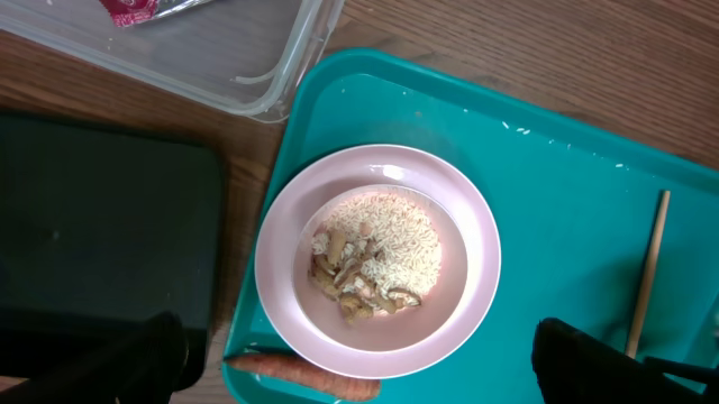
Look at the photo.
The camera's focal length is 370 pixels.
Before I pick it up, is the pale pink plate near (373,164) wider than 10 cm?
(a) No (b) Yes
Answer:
b
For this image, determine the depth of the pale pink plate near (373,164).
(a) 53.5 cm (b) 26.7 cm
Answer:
b
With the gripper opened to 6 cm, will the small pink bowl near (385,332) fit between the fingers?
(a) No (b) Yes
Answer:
a
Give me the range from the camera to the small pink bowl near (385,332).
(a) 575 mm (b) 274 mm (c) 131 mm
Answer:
b
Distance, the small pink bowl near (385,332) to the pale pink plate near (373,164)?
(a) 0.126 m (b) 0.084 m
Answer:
a
